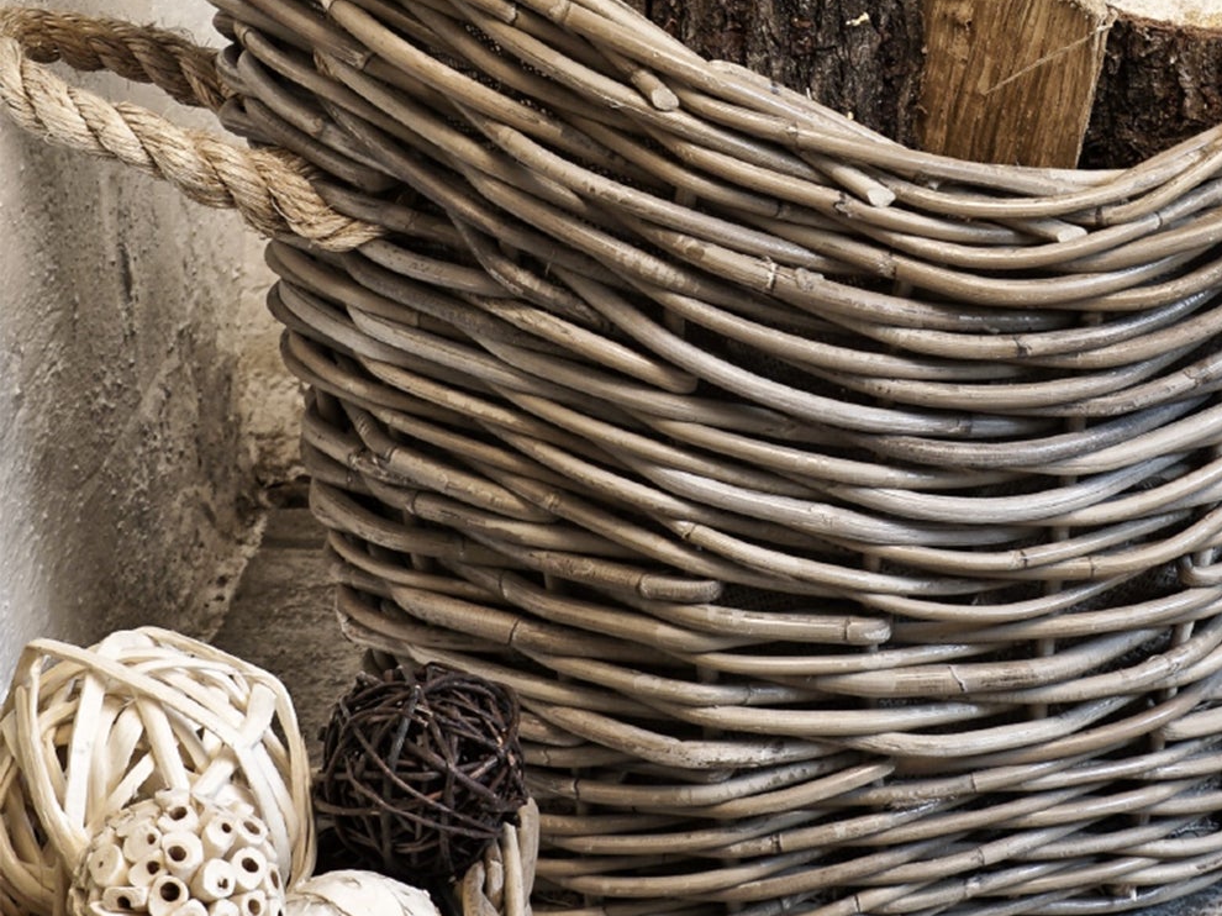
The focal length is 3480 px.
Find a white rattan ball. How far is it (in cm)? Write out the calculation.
Pixel: (182, 898)
Endpoints: (69, 900), (283, 894)
Span in the image = √((283 − 69)² + (900 − 894)²) = 214 px
True span ≈ 7.7 cm
Depth = focal length × true span ÷ span in the image = 3480 × 7.7 ÷ 214 = 125.2 cm
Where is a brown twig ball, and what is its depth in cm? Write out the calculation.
Pixel: (420, 772)
Endpoints: (359, 866), (480, 679)
Span in the image = √((480 − 359)² + (866 − 679)²) = 223 px
True span ≈ 8.5 cm
Depth = focal length × true span ÷ span in the image = 3480 × 8.5 ÷ 223 = 132.6 cm
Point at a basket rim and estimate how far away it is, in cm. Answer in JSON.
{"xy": [969, 175], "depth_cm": 144.1}
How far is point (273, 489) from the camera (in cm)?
212.9
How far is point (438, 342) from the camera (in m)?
1.507
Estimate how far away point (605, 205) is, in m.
1.438
